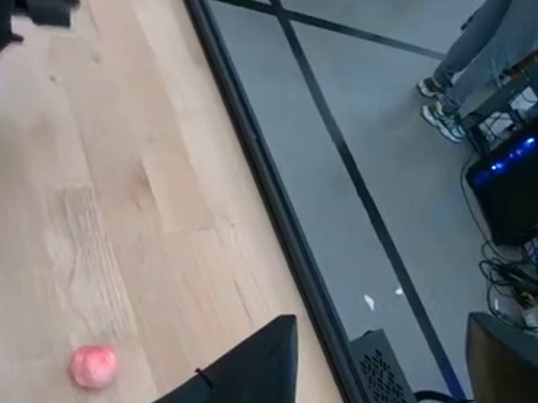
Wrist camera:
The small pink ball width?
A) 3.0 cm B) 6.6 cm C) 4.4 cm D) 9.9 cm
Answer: A) 3.0 cm
